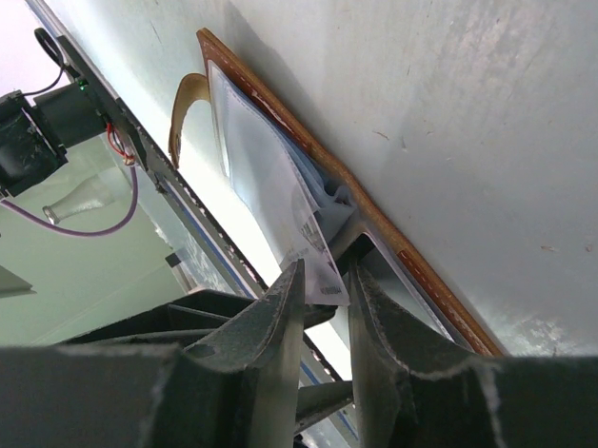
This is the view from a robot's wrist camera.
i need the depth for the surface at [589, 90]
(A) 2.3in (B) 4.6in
A
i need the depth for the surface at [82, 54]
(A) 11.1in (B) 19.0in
B
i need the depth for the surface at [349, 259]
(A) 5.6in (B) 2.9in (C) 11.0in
A
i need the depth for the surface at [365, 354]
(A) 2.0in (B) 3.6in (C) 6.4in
B
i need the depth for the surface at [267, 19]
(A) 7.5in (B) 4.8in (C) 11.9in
B
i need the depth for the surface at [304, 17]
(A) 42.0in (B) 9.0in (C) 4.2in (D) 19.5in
C
